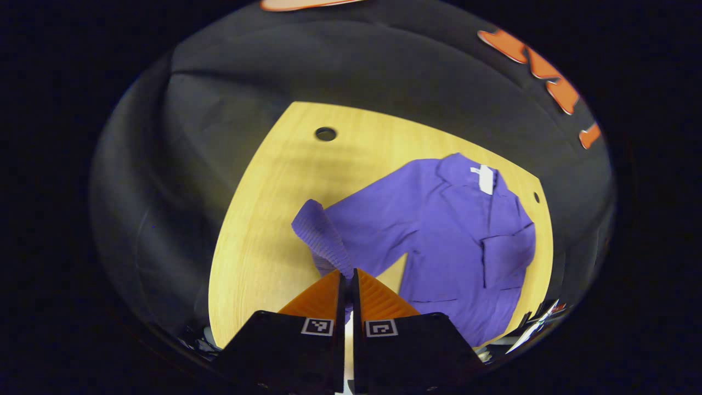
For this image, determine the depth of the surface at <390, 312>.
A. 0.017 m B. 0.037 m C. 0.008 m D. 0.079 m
D. 0.079 m
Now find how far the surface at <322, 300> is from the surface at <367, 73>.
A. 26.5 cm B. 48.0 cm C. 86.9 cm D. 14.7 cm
B. 48.0 cm
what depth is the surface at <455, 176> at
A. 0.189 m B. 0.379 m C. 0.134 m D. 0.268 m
B. 0.379 m
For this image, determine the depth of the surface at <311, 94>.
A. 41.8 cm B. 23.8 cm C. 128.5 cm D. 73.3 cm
A. 41.8 cm
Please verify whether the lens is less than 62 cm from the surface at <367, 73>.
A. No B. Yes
B. Yes
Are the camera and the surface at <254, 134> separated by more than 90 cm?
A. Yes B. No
B. No
